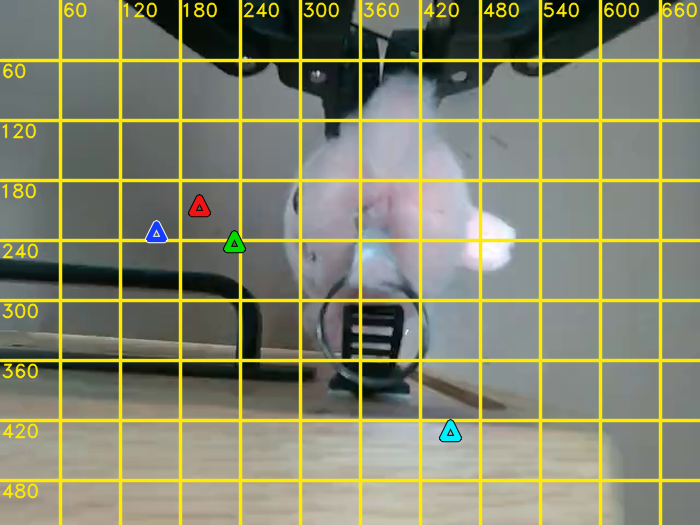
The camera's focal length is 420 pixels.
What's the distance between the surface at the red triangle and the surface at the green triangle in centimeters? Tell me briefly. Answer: Just about 5.1 centimeters.
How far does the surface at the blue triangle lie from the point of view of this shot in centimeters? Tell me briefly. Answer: Roughly 40.6 centimeters from the viewpoint.
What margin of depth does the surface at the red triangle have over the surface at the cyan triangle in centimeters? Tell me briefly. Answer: Estimated 34.2 centimeters.
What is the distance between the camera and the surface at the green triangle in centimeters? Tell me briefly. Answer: About 40.6 centimeters from the camera.
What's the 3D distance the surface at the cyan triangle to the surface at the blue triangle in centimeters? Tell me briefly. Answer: Around 39.5 centimeters.
